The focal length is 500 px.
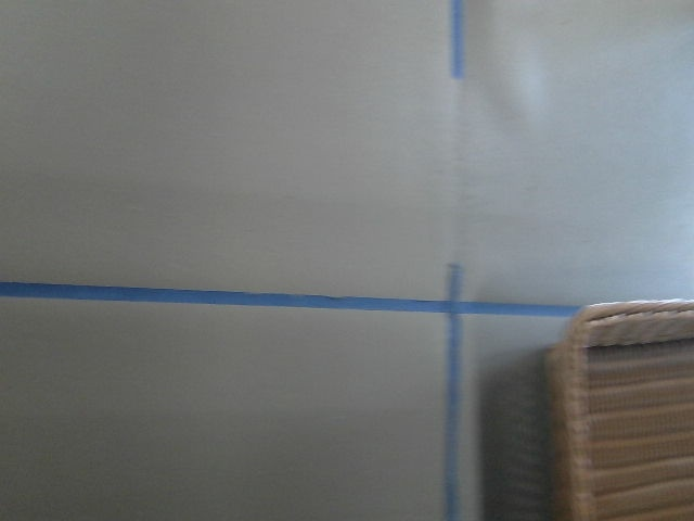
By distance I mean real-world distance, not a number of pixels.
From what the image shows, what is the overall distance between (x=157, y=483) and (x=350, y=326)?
17.3cm

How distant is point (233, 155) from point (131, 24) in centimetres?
12.6

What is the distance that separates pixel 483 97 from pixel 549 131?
0.07m

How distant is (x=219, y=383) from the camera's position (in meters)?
0.36

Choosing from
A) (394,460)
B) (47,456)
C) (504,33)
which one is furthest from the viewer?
(504,33)

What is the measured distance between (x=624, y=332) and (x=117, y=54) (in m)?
0.45

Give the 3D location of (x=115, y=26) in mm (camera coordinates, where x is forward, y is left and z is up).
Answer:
(382, 176, 180)

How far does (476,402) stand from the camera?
40.8 centimetres

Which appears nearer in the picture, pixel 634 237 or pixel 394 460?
pixel 394 460

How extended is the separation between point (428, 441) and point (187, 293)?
0.709 feet

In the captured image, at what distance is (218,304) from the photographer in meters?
0.37

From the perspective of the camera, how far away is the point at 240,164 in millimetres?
391

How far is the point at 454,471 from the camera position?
1.292 feet

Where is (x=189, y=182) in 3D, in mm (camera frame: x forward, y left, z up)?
(379, 119, 60)

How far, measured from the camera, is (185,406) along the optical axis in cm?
35.5

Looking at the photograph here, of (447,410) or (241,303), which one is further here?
(447,410)

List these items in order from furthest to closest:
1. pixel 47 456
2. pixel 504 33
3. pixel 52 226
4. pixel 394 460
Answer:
1. pixel 504 33
2. pixel 394 460
3. pixel 52 226
4. pixel 47 456

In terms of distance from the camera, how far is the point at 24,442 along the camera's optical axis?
325mm

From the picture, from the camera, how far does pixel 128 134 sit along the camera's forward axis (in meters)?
0.37

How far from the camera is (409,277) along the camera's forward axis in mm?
414

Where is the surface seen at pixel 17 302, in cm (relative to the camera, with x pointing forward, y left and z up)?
(33.6, 22.0, -2.6)

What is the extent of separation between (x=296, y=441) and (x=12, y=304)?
0.22 meters

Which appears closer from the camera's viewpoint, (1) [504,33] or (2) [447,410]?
(2) [447,410]
